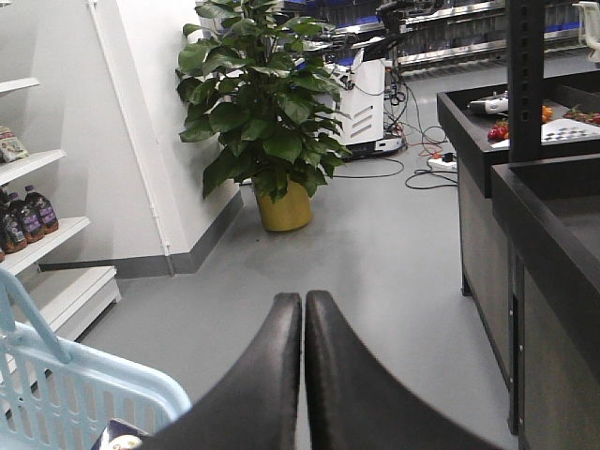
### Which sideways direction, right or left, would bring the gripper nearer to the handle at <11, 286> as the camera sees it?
Left

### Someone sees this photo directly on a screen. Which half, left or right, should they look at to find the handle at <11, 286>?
Left

